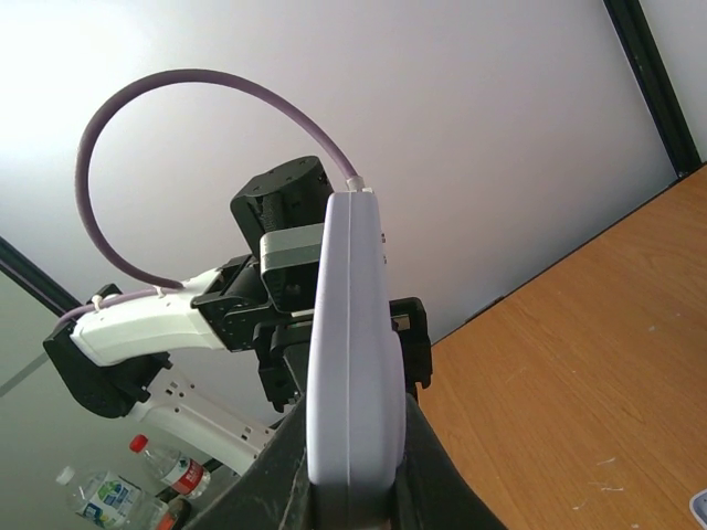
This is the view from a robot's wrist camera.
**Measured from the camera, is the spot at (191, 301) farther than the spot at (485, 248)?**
No.

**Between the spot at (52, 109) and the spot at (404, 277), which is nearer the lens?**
In this photo, of the spot at (404, 277) and the spot at (52, 109), the one closer to the camera is the spot at (52, 109).

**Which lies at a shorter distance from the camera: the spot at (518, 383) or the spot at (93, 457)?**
Between the spot at (518, 383) and the spot at (93, 457), the lens is nearest to the spot at (518, 383).

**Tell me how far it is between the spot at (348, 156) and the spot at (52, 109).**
The spot at (348, 156) and the spot at (52, 109) are 45.1 cm apart.

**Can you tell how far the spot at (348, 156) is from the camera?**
The spot at (348, 156) has a depth from the camera of 71.8 cm.

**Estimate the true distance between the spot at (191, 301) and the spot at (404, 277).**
The Euclidean distance from the spot at (191, 301) to the spot at (404, 277) measures 51.3 cm.

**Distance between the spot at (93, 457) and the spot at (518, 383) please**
The vector from the spot at (93, 457) to the spot at (518, 383) has a length of 99.0 cm.

